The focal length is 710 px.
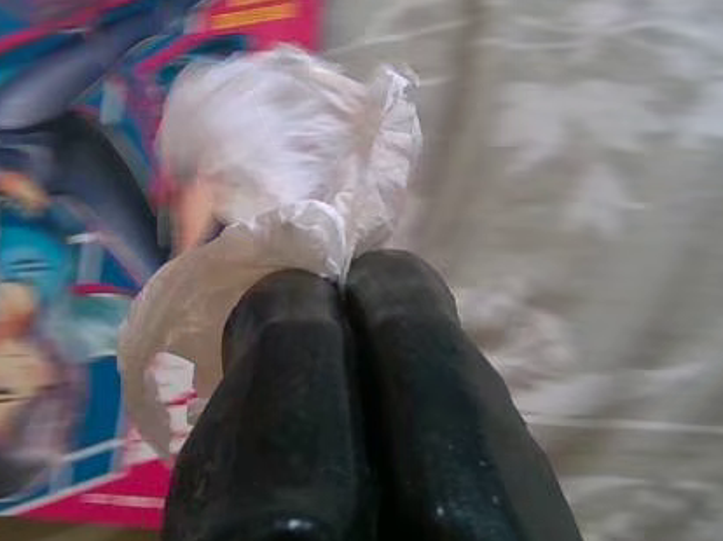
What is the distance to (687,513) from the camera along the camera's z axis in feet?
0.87

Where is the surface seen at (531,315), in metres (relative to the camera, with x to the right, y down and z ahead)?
(0.064, 0.017, 0.269)

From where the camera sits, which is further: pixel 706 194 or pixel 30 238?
pixel 706 194

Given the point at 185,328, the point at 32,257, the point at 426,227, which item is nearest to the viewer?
the point at 185,328

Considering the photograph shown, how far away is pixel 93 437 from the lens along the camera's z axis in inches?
8.88

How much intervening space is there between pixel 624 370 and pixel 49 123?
0.757 ft

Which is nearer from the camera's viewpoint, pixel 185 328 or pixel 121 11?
pixel 185 328

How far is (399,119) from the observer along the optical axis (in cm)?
12.8

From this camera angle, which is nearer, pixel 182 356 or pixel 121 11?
pixel 182 356

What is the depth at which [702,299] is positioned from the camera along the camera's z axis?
28.1cm

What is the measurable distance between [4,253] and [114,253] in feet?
0.12

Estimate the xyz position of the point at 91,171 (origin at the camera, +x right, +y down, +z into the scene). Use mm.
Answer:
(-96, -35, 242)

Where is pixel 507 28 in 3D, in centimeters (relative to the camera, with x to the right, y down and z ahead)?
(5.9, -10.0, 29.4)

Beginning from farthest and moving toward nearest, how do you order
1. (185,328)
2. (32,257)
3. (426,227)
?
1. (426,227)
2. (32,257)
3. (185,328)

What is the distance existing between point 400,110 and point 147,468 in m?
0.16

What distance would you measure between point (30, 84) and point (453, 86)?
16.1 centimetres

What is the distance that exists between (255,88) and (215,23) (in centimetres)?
14.3

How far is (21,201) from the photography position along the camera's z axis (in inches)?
9.26

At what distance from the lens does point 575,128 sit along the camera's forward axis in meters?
0.29

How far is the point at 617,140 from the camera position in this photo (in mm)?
291

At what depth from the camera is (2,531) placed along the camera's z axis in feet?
0.77

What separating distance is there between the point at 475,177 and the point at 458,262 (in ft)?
0.12

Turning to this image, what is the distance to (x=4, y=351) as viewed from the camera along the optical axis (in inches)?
8.85
